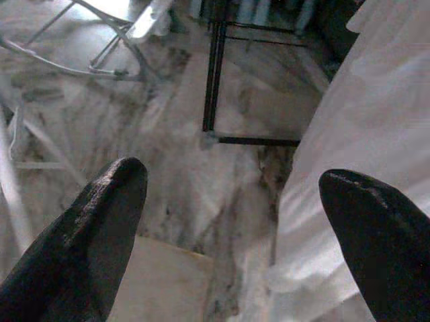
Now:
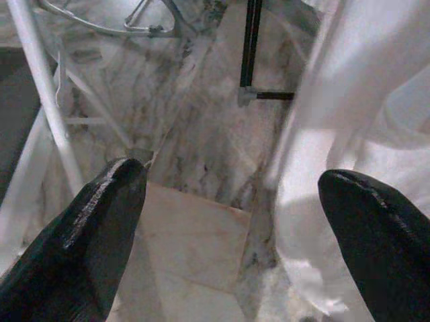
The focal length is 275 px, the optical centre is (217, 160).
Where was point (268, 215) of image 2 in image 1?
[230, 259]
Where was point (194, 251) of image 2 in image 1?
[154, 302]
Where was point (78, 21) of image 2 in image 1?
[40, 60]
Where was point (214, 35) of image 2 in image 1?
[179, 80]
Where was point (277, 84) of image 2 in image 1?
[237, 129]
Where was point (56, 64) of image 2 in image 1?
[14, 113]
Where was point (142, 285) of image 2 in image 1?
out of view
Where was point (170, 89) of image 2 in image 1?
[133, 131]
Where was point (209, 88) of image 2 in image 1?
[172, 131]
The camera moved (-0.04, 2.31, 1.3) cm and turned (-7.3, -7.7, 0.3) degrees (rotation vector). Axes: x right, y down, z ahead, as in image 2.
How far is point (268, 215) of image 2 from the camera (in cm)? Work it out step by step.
Same point in image 1: (230, 259)
Lens distortion: small
Without the rotation = (230, 259) rotated by (7.3, 7.7, -0.3) degrees = (267, 222)
Parallax in y = 222 - 215 = 7 px, too small to triangulate
Depth by eye: about 71.7 cm
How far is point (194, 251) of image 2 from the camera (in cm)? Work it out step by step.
Same point in image 1: (154, 302)
Lens distortion: small
Without the rotation = (154, 302) rotated by (7.3, 7.7, -0.3) degrees = (195, 258)
Parallax in y = 258 - 251 = 7 px, too small to triangulate
Depth by eye: about 66.4 cm
